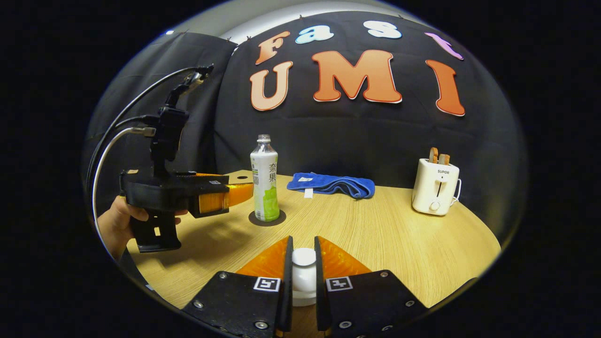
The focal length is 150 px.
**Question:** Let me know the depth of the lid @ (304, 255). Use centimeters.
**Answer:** 11.2 cm

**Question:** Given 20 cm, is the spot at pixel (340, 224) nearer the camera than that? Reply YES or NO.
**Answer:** NO

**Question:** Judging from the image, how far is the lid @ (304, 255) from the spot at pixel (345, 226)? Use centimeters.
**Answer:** 21.0 cm

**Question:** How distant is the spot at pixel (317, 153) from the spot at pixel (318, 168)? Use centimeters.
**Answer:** 7.2 cm

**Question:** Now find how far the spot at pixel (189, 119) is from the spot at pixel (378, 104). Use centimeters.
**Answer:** 101.1 cm

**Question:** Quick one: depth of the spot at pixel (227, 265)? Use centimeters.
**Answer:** 16.6 cm

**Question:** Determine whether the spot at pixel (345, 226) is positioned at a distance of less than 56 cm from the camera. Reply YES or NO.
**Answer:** YES

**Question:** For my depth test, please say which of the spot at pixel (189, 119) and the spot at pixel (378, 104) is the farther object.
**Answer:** The spot at pixel (189, 119)

